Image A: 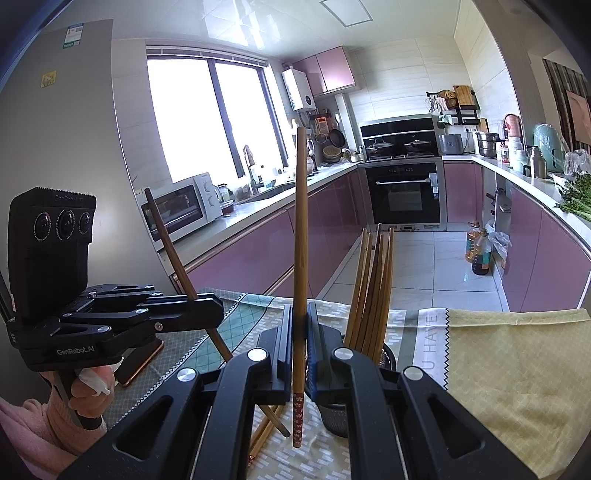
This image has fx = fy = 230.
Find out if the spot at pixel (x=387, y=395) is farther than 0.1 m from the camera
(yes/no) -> no
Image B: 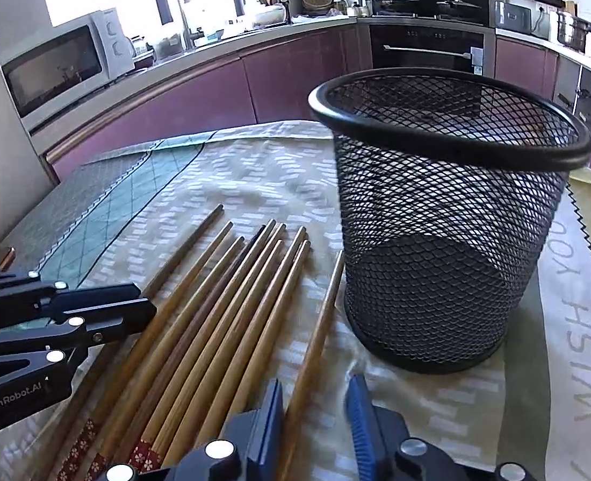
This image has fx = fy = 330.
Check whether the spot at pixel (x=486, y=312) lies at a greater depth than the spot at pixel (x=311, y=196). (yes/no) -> no
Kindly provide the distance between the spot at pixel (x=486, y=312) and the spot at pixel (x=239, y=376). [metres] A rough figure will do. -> 0.1 m
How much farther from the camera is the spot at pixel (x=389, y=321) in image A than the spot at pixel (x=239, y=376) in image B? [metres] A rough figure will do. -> 0.2 m
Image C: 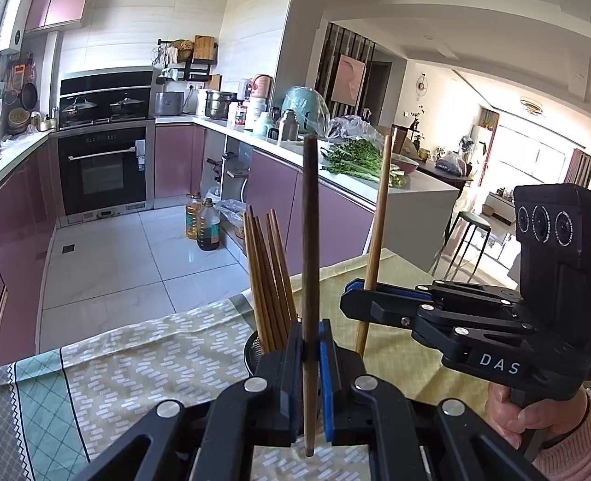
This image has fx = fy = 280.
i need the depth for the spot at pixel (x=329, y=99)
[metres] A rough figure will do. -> 3.4 m
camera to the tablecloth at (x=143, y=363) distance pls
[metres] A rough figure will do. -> 0.3 m
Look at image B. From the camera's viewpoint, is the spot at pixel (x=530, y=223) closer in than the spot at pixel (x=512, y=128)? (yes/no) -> yes
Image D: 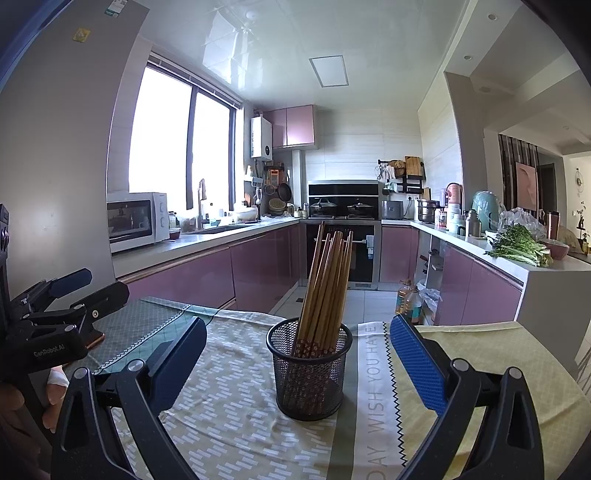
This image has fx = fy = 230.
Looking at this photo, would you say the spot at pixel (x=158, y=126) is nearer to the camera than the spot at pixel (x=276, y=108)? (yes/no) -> yes
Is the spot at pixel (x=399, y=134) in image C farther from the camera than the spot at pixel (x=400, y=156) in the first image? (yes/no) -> no
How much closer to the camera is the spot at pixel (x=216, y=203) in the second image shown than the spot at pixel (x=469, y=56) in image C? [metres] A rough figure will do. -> 2.7 m
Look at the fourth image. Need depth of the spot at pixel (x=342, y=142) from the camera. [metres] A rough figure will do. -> 2.7 m
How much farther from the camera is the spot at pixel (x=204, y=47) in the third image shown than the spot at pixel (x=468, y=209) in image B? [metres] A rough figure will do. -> 2.1 m
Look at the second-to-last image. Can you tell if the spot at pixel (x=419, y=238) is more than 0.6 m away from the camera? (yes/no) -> yes
